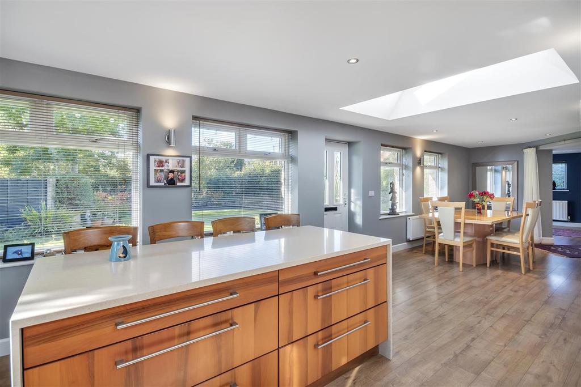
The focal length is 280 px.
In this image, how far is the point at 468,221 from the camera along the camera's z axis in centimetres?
442

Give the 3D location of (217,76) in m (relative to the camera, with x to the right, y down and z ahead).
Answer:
(-0.71, -1.13, 2.69)

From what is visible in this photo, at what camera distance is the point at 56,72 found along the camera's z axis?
248 centimetres

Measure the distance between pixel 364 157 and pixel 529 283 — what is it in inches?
116

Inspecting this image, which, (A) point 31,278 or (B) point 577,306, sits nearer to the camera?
(A) point 31,278

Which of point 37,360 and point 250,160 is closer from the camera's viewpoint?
point 37,360

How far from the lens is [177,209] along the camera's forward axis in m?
3.15

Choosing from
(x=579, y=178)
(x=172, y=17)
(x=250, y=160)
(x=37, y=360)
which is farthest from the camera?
(x=579, y=178)

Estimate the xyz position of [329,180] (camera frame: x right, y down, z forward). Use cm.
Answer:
(70, -23, 497)

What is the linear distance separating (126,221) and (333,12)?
279 centimetres

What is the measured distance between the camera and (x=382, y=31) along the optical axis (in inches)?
74.5

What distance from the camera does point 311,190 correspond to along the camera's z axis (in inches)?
171

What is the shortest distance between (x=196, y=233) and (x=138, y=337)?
1.18m

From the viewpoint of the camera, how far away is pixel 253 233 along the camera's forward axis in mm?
2455

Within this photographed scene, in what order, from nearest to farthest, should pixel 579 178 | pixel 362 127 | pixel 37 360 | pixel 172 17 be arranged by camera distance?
pixel 37 360, pixel 172 17, pixel 362 127, pixel 579 178

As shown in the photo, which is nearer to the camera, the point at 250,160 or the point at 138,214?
the point at 138,214

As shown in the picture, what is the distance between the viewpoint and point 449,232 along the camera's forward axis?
4.52 m

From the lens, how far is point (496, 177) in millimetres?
7266

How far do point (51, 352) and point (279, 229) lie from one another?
1.82m

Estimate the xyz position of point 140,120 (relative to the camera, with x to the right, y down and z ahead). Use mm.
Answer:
(-1573, -764, 2938)

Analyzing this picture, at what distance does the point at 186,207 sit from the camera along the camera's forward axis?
3.22 meters

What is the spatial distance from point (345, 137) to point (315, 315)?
3.68 metres

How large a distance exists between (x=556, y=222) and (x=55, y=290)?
1208 cm
